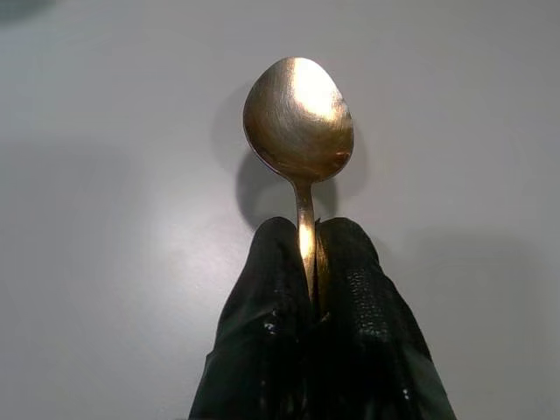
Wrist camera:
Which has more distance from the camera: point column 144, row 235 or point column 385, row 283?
Point column 144, row 235.

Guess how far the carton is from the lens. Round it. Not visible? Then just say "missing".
missing

